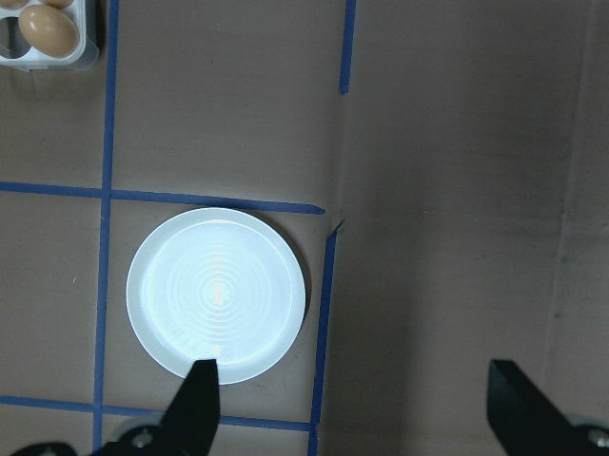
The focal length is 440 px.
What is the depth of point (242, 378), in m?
0.47
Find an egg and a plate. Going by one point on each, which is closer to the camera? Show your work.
Egg: pixel (50, 28), depth ≈ 39.2 cm
Plate: pixel (217, 294), depth ≈ 46.2 cm
Compare the depths: 39.2 < 46.2
Closer: egg
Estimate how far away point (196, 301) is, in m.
0.46
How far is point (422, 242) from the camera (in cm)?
45.4
